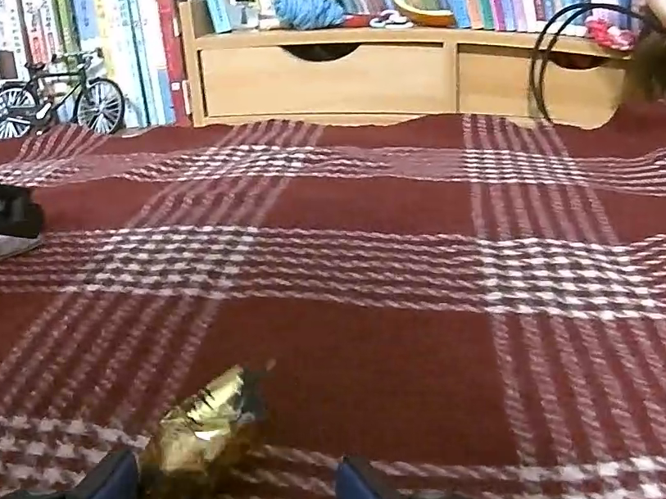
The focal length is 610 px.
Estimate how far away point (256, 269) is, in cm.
29.5
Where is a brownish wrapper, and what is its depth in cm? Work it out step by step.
Pixel: (206, 436)
Opposite edges: (159, 423), (225, 476)
Size in pixels = √((225 - 159)² + (476 - 423)²) = 85 px
Real size ≈ 2.1 cm
Depth = focal length · real size / size in pixels = 610 · 2.1 / 85 = 15.1 cm
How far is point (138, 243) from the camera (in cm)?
33.4
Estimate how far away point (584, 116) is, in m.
0.48
